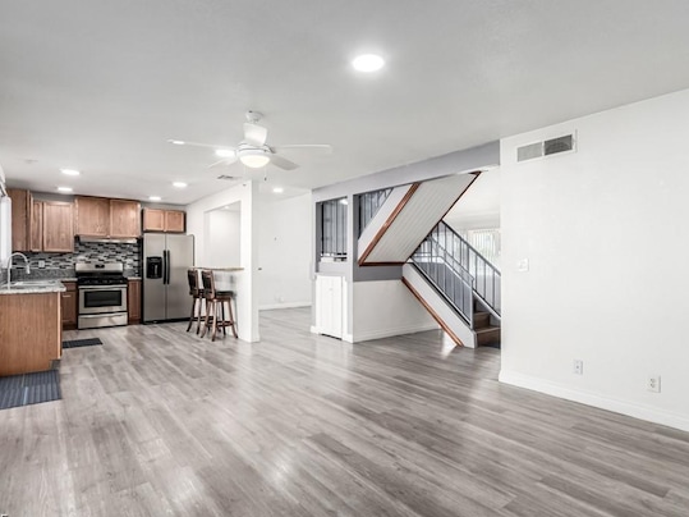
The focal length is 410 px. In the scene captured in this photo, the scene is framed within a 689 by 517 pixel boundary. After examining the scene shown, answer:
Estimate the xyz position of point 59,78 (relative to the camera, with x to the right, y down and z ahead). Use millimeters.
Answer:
(-1900, -1195, 2760)

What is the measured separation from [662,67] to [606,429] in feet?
8.14

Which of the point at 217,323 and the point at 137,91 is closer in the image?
the point at 137,91

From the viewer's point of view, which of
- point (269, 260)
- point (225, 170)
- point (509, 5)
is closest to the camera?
point (509, 5)

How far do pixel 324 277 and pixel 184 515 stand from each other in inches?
192

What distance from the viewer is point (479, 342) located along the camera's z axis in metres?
6.03

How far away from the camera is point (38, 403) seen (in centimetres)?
356

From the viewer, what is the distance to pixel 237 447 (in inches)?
107

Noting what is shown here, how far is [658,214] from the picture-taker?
311 centimetres

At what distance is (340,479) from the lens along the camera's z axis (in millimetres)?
2308

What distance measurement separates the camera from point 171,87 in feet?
9.51

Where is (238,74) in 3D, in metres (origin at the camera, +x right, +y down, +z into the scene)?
(-0.69, -1.19, 2.70)

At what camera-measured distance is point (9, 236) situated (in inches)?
251

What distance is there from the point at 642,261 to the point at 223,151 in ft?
13.4

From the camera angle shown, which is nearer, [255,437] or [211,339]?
[255,437]

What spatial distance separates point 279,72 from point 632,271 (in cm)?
305

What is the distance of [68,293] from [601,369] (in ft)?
26.4

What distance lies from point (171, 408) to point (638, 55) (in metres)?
4.13

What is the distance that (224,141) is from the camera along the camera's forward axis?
4175mm

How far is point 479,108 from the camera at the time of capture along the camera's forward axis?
331cm

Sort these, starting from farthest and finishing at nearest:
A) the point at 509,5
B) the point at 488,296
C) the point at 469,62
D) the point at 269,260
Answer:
the point at 269,260 > the point at 488,296 > the point at 469,62 > the point at 509,5

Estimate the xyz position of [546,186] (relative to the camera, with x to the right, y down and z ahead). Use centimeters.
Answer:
(186, -66, 381)

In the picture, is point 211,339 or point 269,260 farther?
point 269,260
